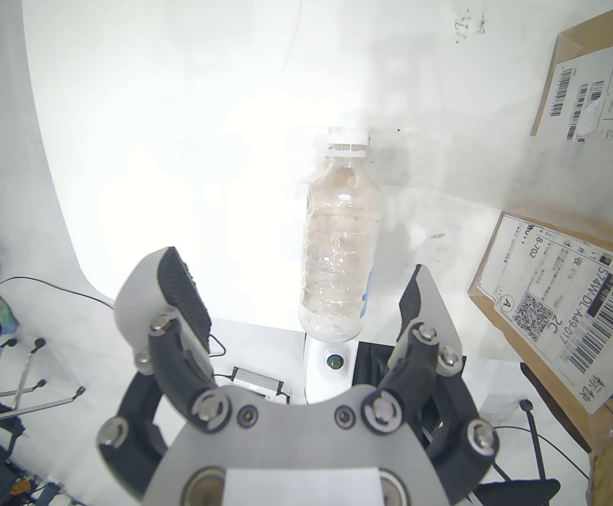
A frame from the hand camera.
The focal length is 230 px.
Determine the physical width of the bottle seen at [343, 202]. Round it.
approximately 6 cm
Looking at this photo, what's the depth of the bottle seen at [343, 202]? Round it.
approximately 17 cm
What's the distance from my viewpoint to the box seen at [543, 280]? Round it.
approximately 16 cm
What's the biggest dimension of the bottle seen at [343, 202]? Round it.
approximately 17 cm
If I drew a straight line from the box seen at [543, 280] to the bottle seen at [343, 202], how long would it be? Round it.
approximately 16 cm
